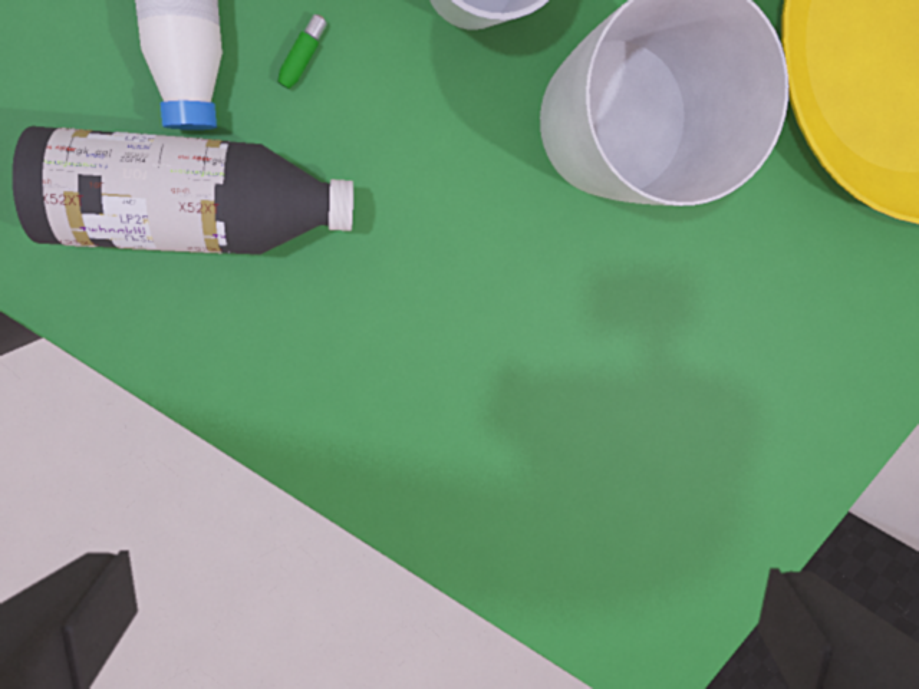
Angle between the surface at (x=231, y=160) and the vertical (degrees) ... 50
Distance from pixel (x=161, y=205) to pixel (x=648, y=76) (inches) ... 12.7
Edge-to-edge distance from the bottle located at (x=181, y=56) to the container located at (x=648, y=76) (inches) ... 7.9
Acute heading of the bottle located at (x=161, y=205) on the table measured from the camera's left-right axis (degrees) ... 4
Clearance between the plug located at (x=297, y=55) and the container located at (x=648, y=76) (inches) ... 5.7
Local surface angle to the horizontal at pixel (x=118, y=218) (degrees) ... 28
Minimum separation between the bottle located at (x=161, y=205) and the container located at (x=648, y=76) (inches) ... 5.1
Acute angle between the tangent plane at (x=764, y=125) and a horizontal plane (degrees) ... 89
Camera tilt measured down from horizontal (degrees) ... 75
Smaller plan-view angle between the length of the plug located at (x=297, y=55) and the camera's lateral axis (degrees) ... 59
